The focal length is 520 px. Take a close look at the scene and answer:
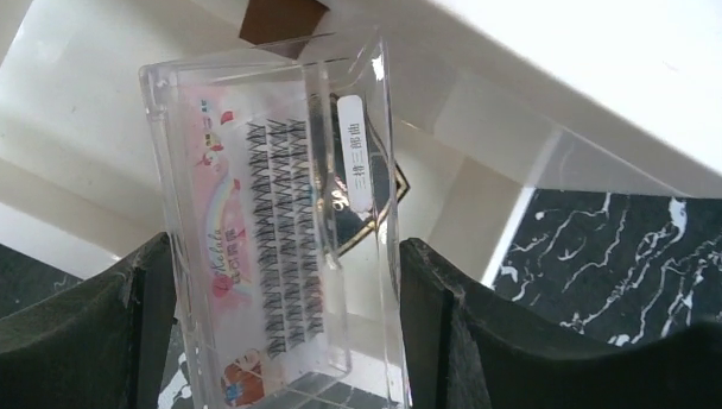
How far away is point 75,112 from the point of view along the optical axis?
1.004ft

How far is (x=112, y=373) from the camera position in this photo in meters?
0.091

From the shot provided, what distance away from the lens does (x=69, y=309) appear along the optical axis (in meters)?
0.085

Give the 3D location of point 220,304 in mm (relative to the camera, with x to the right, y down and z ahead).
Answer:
(-40, 28, 145)

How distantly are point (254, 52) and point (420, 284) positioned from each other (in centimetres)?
7.2

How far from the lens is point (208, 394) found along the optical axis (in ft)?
0.485

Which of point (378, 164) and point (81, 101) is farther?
point (81, 101)

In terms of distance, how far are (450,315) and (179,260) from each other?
0.258ft

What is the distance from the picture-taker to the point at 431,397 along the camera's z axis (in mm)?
111

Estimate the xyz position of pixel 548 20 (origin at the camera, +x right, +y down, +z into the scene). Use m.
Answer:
(0.044, -0.043, 0.123)

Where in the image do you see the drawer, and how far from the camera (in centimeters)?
(92, 73), 30.7 centimeters

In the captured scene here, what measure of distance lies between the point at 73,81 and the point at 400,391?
0.900 feet

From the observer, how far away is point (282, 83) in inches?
5.23

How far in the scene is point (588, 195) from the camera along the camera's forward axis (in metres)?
0.407

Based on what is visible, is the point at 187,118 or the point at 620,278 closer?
the point at 187,118

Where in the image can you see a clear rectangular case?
(287, 252)

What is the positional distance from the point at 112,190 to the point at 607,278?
0.367m

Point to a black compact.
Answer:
(381, 188)

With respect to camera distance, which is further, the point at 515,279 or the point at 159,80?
the point at 515,279

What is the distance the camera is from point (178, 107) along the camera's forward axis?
0.131 m
